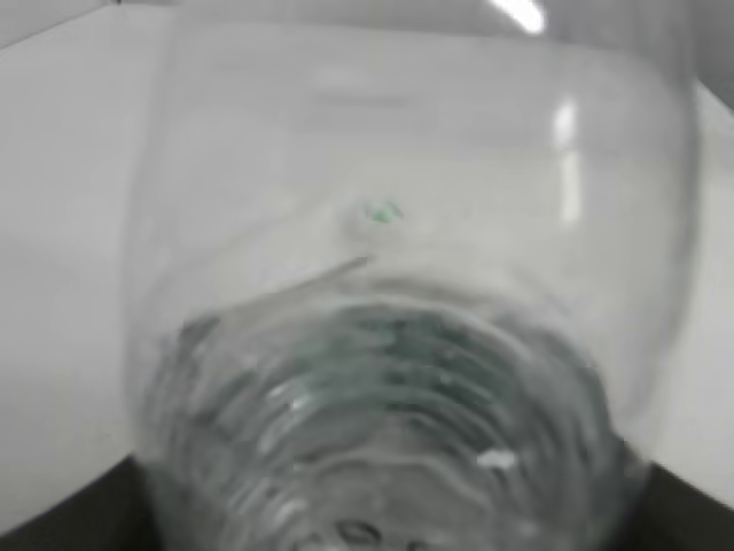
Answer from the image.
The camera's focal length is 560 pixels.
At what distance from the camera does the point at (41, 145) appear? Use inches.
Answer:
14.5in.
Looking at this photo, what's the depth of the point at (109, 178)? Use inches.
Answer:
13.1in.
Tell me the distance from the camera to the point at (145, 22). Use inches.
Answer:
25.6in.
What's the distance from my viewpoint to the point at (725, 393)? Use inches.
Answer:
8.4in.
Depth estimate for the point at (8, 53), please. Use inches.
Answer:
20.8in.
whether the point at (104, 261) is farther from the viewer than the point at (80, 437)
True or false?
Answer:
True.
